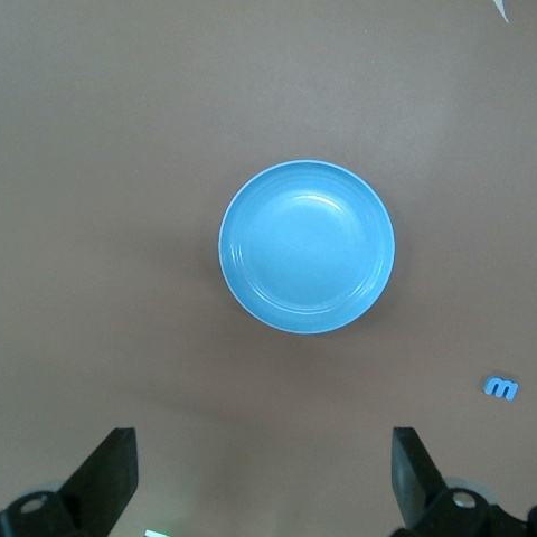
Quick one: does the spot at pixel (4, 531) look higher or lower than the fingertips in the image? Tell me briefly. In the image, the spot at pixel (4, 531) appears lower than the fingertips.
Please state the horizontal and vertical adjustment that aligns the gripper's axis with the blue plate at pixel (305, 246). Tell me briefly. Just 0.024 m to the right and 0.063 m up.
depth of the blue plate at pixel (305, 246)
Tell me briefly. Approximately 0.503 m.
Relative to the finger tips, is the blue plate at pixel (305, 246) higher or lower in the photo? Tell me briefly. In the photo, the blue plate at pixel (305, 246) appears higher than the finger tips.
